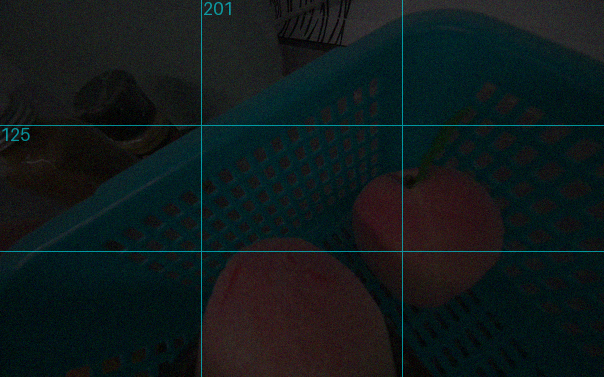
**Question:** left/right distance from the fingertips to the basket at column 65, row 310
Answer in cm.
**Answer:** To line the gripper up with the basket at column 65, row 310, it needs to move 10.9cm left.

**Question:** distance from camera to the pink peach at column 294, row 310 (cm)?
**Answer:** The camera's distance to the pink peach at column 294, row 310 comes out to 6.3cm.

